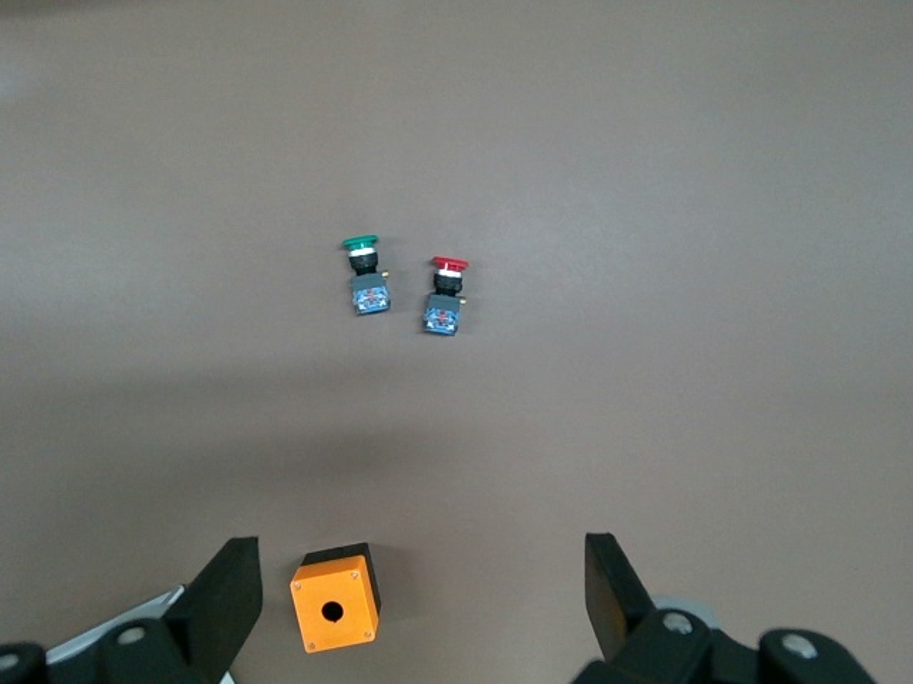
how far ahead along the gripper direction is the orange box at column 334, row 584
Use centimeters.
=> 36.5 centimeters.
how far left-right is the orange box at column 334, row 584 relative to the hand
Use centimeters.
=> Left 11.2 centimeters.
